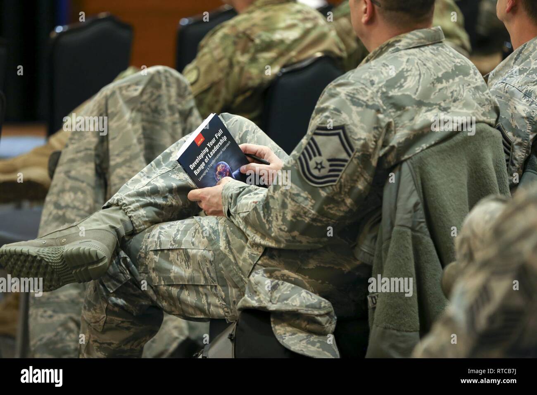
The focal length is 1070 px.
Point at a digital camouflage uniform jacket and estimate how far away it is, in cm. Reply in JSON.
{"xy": [355, 160], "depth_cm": 189.1}
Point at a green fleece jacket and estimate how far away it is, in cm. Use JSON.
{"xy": [426, 234], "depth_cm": 190.4}
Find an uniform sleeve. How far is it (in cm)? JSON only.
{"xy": [316, 174], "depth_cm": 190.3}
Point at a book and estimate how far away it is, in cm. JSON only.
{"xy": [211, 154], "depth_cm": 217.2}
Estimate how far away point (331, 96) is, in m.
1.916
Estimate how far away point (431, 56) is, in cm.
199.8
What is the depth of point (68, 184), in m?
2.613
